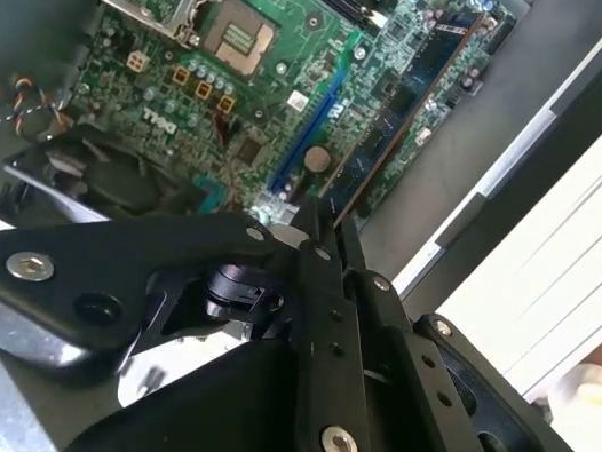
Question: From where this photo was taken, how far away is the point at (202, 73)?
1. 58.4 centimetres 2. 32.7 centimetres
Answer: 2.

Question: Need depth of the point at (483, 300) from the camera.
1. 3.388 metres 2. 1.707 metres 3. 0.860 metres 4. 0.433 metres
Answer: 4.

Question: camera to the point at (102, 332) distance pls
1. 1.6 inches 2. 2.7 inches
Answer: 2.

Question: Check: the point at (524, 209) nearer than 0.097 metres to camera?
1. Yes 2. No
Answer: 2.

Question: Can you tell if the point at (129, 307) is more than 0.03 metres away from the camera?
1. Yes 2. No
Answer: 1.

